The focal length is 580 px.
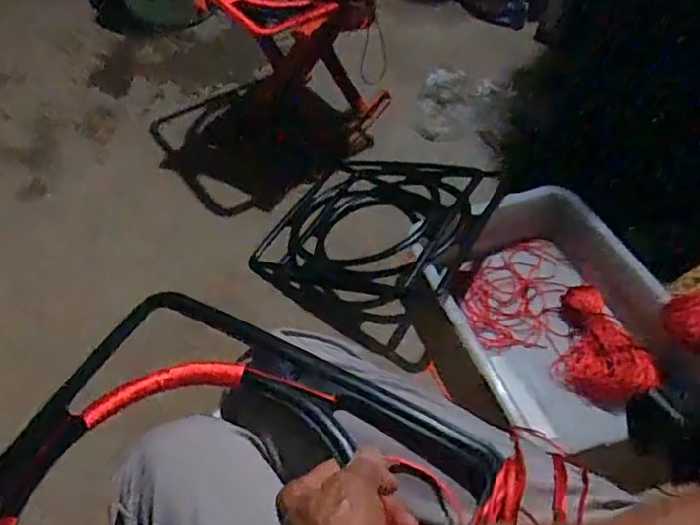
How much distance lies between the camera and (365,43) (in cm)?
122.1

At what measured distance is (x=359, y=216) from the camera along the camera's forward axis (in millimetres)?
1124

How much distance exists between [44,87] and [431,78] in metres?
0.874

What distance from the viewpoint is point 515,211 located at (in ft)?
3.373

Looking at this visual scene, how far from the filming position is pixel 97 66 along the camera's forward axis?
1.512m

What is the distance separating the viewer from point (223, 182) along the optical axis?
47.91 inches

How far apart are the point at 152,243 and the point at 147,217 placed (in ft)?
0.181

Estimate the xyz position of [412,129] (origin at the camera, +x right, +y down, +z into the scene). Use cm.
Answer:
(13.8, -29.6, 130.2)

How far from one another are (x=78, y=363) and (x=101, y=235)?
0.939ft

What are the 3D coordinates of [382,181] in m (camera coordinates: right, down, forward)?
(0.063, -0.156, 1.125)

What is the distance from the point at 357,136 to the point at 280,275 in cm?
47.4

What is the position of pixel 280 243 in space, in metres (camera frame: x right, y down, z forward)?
(-0.130, -0.036, 1.078)

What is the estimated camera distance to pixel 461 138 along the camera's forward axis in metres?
1.303

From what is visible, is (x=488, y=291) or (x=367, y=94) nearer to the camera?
(x=488, y=291)

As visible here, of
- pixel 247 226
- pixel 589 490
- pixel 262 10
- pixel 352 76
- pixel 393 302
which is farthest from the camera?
pixel 352 76

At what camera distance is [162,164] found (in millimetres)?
1205

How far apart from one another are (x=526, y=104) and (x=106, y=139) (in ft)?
3.011

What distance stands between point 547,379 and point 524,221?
0.293m

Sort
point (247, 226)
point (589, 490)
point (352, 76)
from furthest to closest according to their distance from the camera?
point (352, 76) > point (247, 226) > point (589, 490)

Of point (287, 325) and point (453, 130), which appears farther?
point (453, 130)

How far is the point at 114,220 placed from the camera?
3.674ft

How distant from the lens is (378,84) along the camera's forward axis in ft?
4.325

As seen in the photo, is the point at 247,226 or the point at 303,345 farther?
the point at 247,226
